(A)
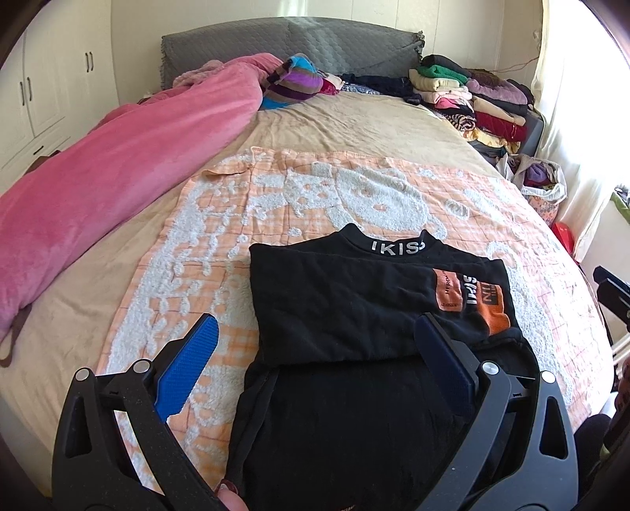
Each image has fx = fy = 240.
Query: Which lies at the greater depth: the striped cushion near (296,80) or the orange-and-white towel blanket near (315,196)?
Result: striped cushion
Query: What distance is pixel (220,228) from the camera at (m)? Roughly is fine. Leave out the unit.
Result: 0.38
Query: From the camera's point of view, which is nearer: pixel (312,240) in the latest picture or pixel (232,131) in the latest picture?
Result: pixel (312,240) in the latest picture
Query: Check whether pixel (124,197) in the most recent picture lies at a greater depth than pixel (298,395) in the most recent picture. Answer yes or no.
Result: Yes.
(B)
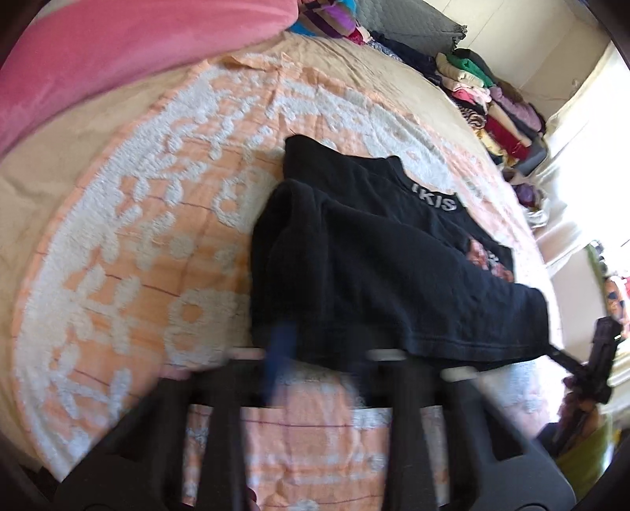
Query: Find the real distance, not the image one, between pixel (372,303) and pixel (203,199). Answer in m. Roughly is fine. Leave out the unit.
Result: 0.15
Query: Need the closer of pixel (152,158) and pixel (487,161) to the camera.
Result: pixel (152,158)
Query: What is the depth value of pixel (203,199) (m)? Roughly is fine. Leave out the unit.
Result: 0.18
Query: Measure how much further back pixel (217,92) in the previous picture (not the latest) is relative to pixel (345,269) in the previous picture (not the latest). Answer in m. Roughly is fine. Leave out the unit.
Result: 0.31
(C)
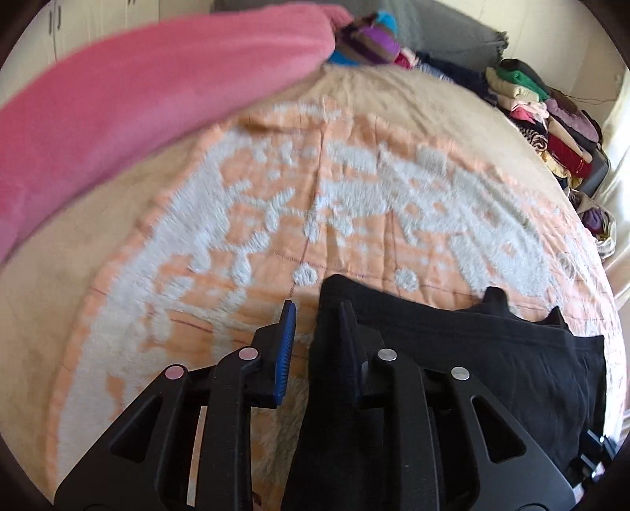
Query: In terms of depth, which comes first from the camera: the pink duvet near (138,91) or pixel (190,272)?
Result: pixel (190,272)
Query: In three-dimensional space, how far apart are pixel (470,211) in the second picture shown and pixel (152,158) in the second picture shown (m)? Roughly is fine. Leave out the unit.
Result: 0.48
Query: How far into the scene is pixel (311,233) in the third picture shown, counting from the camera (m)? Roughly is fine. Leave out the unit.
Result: 0.20
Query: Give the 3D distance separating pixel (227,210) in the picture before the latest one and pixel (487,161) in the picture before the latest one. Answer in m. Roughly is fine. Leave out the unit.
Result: 0.91
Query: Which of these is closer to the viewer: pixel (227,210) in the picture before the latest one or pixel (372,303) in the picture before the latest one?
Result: pixel (372,303) in the picture before the latest one
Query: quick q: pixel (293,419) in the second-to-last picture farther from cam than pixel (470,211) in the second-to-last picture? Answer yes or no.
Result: No.
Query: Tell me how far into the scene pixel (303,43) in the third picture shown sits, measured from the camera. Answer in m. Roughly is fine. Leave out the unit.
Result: 0.40
